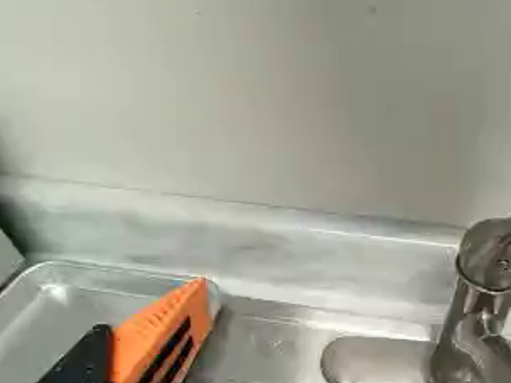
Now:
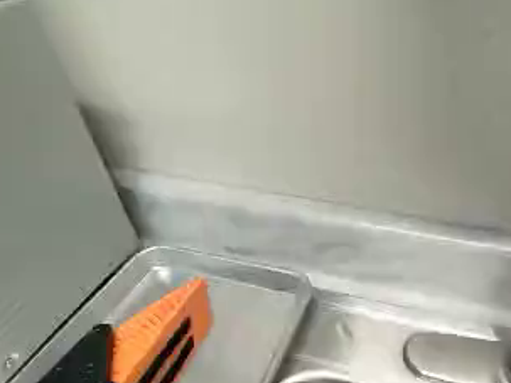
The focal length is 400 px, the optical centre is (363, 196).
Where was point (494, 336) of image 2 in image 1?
[426, 336]
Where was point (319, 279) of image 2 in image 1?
[231, 285]
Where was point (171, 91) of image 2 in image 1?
[31, 86]
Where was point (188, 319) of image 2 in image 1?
on the gripper
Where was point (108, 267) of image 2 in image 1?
out of view
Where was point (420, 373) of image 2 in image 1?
out of view
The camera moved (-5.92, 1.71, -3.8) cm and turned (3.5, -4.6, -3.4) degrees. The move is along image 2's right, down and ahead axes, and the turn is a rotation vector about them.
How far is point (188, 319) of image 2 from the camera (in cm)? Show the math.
Same point in image 1: it moves with the camera, so can't triangulate
Depth by eye: about 16.0 cm
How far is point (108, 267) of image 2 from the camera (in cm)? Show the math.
Same point in image 1: out of view, so can't triangulate
Depth by eye: about 44.1 cm
